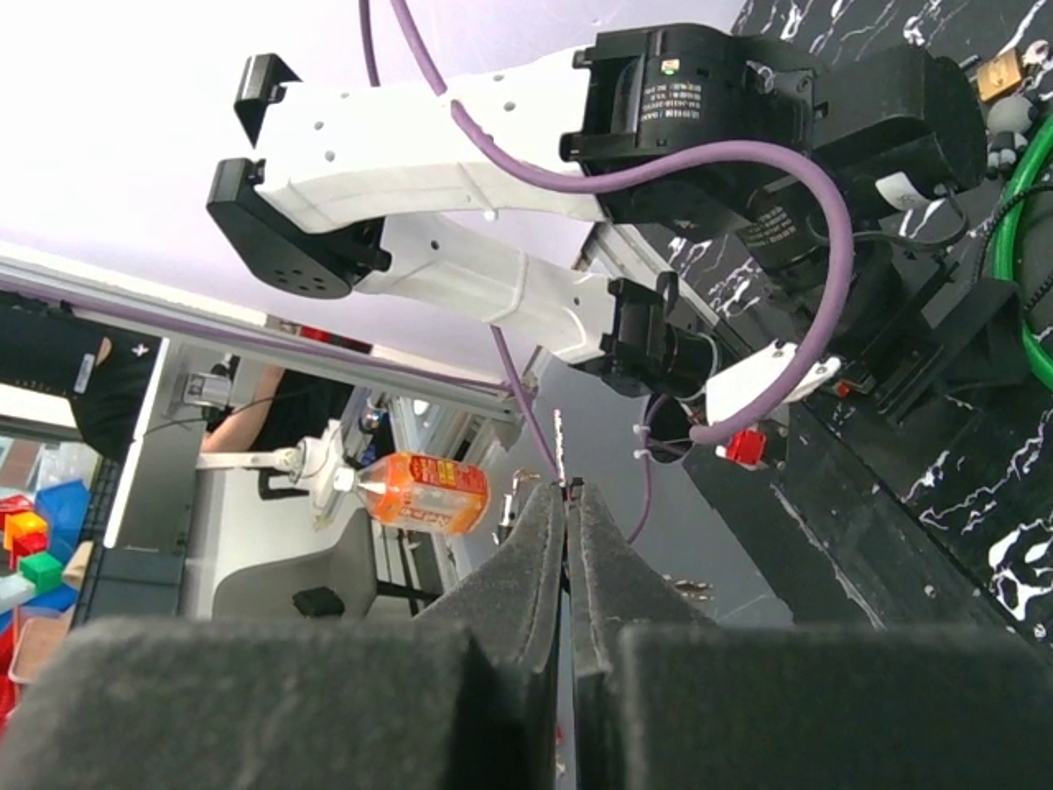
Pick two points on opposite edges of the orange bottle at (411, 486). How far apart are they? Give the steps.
Actual size ≈ 10.1 cm
Edge pixels: (405, 529), (417, 454)
Size in the image = √((417 - 405)² + (529 - 454)²) = 76 px
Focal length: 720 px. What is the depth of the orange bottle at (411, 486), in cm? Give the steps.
Distance from the camera = focal length × actual size / size in the image = 720 × 10.1 / 76 = 95.7 cm
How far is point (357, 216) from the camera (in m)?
0.376
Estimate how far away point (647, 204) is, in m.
0.321
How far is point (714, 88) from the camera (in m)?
0.298
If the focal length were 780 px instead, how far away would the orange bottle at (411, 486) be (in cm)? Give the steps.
Distance from the camera = focal length × actual size / size in the image = 780 × 10.1 / 76 = 103.7 cm
